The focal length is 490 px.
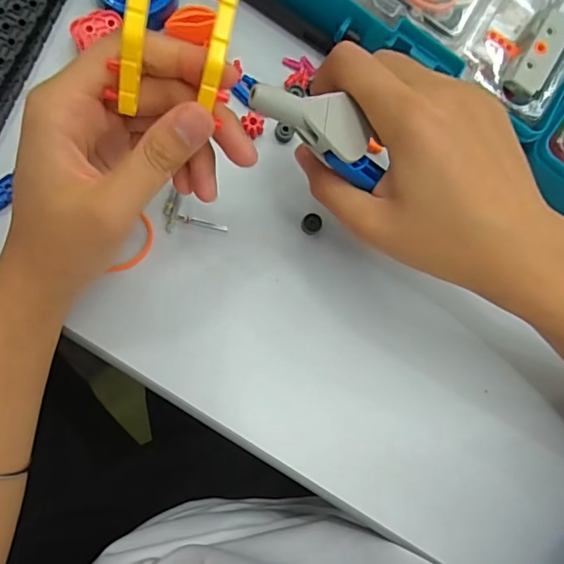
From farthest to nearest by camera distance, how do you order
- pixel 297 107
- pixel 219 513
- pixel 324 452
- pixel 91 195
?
pixel 219 513 → pixel 324 452 → pixel 297 107 → pixel 91 195

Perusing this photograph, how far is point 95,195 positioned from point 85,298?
0.327 feet

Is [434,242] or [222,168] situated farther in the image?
[222,168]

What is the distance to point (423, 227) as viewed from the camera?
23.2 cm

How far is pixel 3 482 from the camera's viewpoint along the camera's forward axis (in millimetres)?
278

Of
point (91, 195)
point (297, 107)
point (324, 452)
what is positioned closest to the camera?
point (91, 195)

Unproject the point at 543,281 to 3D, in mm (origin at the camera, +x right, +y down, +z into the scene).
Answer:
(117, 1, 224)

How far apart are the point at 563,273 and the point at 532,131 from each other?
0.123 meters

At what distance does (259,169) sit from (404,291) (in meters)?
0.119

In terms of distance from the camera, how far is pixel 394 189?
233 mm

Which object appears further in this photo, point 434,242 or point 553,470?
point 553,470

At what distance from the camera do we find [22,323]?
23.5 centimetres

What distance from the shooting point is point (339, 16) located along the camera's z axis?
0.301m

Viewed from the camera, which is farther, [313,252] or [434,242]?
[313,252]

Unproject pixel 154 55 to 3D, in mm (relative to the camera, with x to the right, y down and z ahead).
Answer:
(-52, -90, 207)

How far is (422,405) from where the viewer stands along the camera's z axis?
31.3 centimetres

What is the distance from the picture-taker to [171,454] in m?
0.521

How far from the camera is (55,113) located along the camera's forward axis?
0.661ft

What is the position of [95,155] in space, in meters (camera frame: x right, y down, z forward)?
(-0.088, -0.059, 0.238)

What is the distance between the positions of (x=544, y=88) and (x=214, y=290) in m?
0.230

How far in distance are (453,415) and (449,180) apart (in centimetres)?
16.7

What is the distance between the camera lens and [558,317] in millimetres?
231

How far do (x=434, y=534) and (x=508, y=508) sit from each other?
0.186 feet
